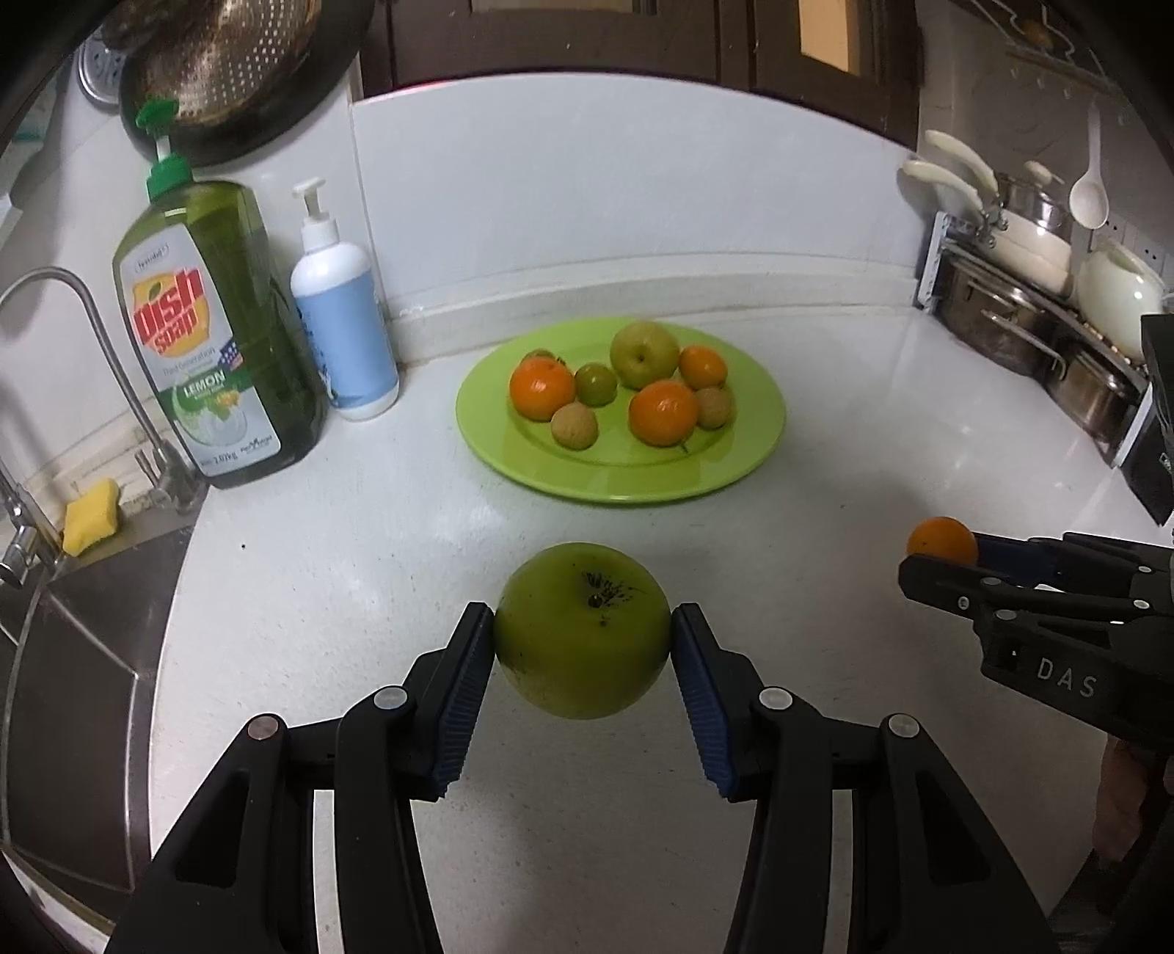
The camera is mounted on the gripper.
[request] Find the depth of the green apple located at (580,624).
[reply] Roughly 10.2cm.
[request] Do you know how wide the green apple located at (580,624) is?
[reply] Roughly 4.4cm.
